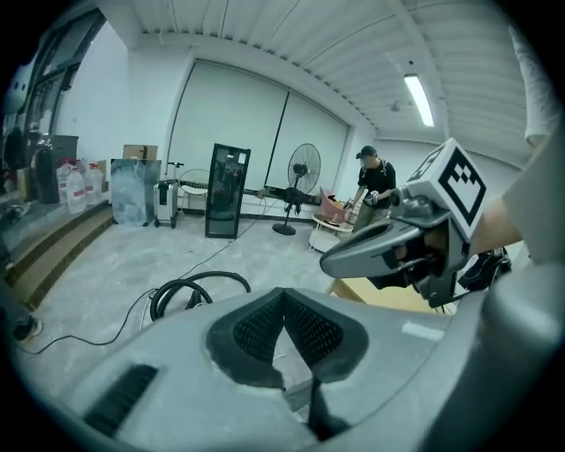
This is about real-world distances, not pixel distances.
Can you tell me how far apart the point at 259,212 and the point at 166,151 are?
75.87 inches

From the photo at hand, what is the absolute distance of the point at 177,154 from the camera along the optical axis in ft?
5.66

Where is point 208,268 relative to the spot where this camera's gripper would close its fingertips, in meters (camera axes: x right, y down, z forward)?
(-0.653, 0.368, 0.959)

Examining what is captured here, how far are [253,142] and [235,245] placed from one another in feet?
6.11

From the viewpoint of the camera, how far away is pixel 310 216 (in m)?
3.13

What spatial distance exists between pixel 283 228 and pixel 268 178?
3.470 feet

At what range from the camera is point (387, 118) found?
216.4 cm

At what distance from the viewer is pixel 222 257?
1.27 metres

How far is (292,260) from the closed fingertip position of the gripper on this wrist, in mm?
1476

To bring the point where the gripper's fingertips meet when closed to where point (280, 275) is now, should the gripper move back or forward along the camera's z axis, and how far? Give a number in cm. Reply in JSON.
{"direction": "forward", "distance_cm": 112.3}

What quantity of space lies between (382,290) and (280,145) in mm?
2688

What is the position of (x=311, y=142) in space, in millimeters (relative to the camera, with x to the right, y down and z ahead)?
(666, -1739, 2615)

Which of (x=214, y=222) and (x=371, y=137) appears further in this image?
(x=371, y=137)

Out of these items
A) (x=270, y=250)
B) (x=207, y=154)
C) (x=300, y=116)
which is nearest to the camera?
(x=270, y=250)

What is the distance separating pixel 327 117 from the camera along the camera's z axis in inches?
98.68

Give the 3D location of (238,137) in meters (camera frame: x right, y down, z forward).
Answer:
(-0.736, -1.490, 2.045)

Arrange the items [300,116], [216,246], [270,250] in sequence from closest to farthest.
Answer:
[216,246]
[270,250]
[300,116]

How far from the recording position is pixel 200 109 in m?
1.58

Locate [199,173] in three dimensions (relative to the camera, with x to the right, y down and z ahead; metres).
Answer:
(-1.403, -0.834, 1.999)

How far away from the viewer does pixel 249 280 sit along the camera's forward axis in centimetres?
108.4

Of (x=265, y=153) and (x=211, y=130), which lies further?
(x=265, y=153)

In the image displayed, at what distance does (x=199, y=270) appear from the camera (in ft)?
3.32

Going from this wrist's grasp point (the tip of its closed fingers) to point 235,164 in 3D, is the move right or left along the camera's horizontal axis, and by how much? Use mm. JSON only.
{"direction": "left", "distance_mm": 503}

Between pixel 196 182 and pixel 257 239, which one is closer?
pixel 257 239

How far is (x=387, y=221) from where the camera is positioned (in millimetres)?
145

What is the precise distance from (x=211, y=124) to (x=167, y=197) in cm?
143.0

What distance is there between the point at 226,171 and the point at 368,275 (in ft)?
4.99
